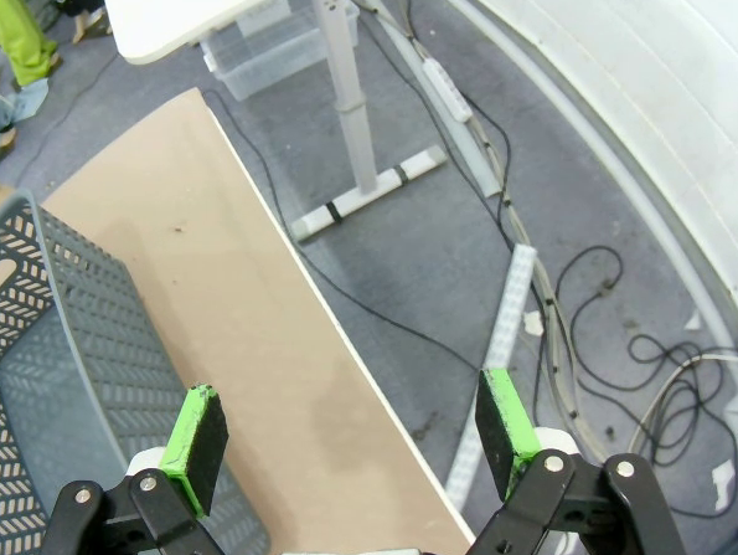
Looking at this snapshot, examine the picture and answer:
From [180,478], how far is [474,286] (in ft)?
3.820

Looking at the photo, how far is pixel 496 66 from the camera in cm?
140.6

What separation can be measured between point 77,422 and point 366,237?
1.024m

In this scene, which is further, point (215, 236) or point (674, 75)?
point (674, 75)

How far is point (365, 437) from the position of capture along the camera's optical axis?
29.5 cm

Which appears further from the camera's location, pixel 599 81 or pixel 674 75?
pixel 599 81

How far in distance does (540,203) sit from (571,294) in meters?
0.286

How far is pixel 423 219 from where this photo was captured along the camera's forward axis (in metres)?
1.278

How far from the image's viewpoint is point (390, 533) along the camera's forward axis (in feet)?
0.901

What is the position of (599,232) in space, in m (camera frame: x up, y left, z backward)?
(0.136, -0.683, -1.212)

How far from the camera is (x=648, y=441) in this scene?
1.030 m

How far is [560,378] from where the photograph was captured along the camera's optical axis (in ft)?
3.648

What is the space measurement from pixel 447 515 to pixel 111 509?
9.79 inches

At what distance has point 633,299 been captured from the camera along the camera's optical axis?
1.147m

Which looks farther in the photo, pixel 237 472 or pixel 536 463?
pixel 237 472

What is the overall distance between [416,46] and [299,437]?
1503mm

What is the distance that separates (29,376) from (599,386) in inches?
48.56

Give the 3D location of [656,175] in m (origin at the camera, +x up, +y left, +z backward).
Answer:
(0.316, -0.878, -1.157)

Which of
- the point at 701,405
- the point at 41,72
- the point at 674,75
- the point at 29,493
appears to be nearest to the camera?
the point at 29,493

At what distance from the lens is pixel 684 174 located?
1040mm

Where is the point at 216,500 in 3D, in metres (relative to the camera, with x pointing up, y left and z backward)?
(-0.137, 0.094, -0.243)

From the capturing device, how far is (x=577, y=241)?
1211 mm

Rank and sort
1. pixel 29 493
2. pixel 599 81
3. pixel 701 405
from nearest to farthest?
1. pixel 29 493
2. pixel 701 405
3. pixel 599 81
